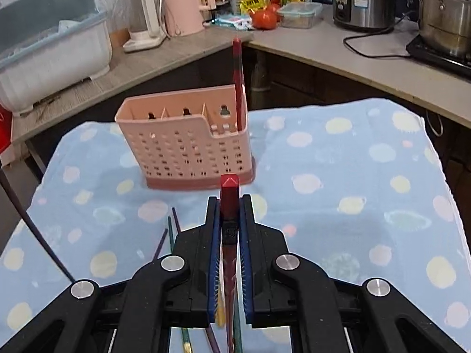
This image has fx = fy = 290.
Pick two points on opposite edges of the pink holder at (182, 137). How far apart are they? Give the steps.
Physical size ~ 15.8 cm
Edges: (178, 91), (190, 189)
Apparent size = sqrt((190 - 178)**2 + (189 - 91)**2) = 99 px
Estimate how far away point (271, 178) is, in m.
0.459
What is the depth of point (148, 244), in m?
0.392
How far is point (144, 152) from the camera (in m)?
0.434
